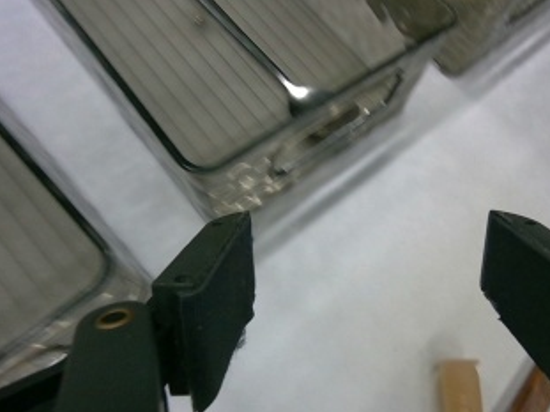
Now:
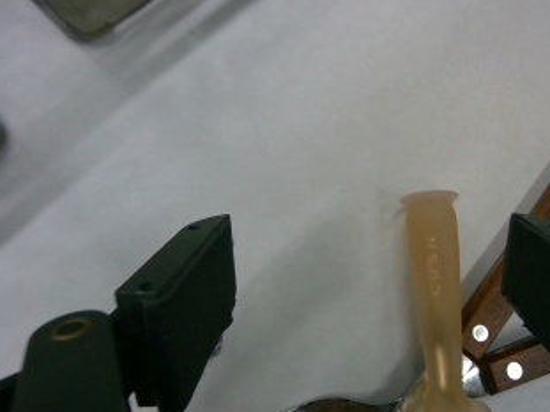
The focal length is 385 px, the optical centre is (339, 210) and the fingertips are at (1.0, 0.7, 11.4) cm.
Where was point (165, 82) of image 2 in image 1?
[273, 262]
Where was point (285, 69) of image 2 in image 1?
[356, 255]
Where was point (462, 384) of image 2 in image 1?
out of view
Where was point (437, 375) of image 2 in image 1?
out of view
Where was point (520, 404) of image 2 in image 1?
out of view
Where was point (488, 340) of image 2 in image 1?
out of view
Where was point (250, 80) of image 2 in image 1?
[332, 262]
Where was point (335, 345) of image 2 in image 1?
out of view
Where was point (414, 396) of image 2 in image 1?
out of view
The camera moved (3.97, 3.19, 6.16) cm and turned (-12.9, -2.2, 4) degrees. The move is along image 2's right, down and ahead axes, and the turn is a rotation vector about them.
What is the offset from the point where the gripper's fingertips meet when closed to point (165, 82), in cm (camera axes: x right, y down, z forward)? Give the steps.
Same point in image 1: (273, 262)
Lens distortion: small
Corrected for the turn = (273, 262) rotated by (12.9, 2.2, -4) degrees = (289, 179)
Shift in x = 289 − 165 = 124 px
Pixels from centre = 289 − 339 = -50 px
Depth = (focal length × move right − pixels from centre × move ahead) / shift = (385 × 3.97 − (-50) × 6.16) / 124 = (1528.45 − (-308)) / 124 = 1836.45 / 124 = 14.8 cm
Right of the camera = (x − centre x) × depth / focal length = (165 − 339) × 14.8 / 385 = -6.7 cm
Down from the camera = (y − centre y) × depth / focal length = (82 − 210) × 14.8 / 385 = -4.9 cm
From the fingertips = (right, down, depth) − fingertips = (-6.7, -4.9, 14.8) − (1.0, 0.7, 11.4) = (-7.7, -5.6, 3.4) cm
Would the fingertips close on that exact spot? no
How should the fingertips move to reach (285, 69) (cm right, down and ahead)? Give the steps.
Same point in image 1: (356, 255)
Lens distortion: small
Corrected for the turn = (356, 255) rotated by (12.9, 2.2, -4) degrees = (371, 166)
Shift in y = 166 − 69 = 97 px
Pixels from centre = 166 − 210 = -44 px
Depth = (focal length × move down − pixels from centre × move ahead) / shift = (385 × 3.19 − (-44) × 6.16) / 97 = (1228.15 − (-271.04)) / 97 = 1499.19 / 97 = 15.5 cm
Right of the camera = (x − centre x) × depth / focal length = (285 − 339) × 15.5 / 385 = -2.2 cm
Down from the camera = (y − centre y) × depth / focal length = (69 − 210) × 15.5 / 385 = -5.7 cm
From the fingertips = (right, down, depth) − fingertips = (-2.2, -5.7, 15.5) − (1.0, 0.7, 11.4) = (-3.2, -6.4, 4.1) cm
Would the fingertips close on that exact spot? no
